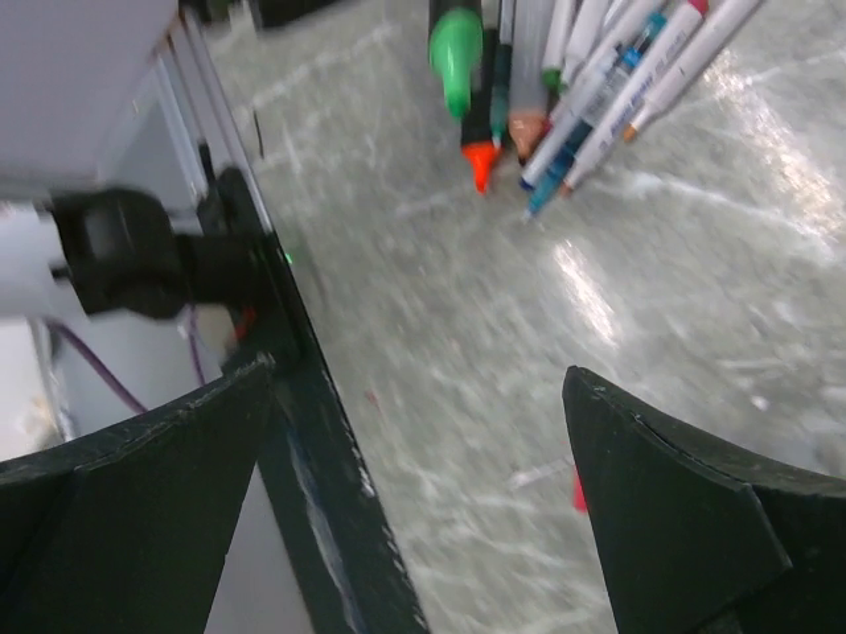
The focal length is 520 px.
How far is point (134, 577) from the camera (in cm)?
8.5
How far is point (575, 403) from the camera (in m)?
0.139
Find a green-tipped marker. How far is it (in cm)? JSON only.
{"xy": [456, 45], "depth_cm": 15.6}
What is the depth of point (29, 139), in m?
0.585
